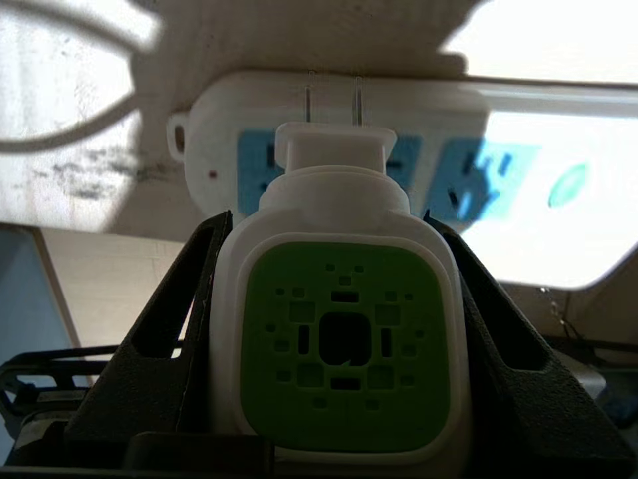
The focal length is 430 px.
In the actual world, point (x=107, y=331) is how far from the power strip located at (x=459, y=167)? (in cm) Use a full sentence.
distance from point (x=107, y=331) to the power strip located at (x=459, y=167) is roughly 159.2 cm
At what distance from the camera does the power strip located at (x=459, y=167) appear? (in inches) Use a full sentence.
From the viewpoint of this photo, the power strip located at (x=459, y=167) is 6.3 in away.
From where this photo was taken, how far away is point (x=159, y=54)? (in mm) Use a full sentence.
The camera sees point (x=159, y=54) at a depth of 152 mm.
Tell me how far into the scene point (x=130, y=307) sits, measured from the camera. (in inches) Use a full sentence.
Along the camera's viewing axis, point (x=130, y=307) is 55.0 in out.
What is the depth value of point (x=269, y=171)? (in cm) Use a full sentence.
The z-distance from the camera to point (x=269, y=171) is 14.9 cm.
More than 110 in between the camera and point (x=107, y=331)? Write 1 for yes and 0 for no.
0
